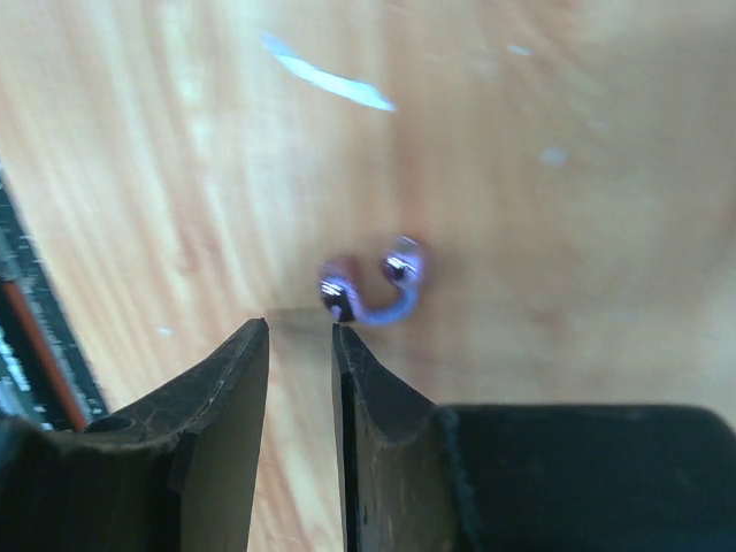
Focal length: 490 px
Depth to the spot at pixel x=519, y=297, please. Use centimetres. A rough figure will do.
14 centimetres

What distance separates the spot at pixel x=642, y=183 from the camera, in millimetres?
118 millimetres

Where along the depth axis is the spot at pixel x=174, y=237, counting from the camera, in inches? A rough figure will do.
6 inches

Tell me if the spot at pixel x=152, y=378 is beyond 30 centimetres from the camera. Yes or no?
no

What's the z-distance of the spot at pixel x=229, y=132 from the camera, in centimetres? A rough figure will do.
13 centimetres

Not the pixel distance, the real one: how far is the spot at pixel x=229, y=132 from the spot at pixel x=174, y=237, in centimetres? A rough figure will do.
4 centimetres

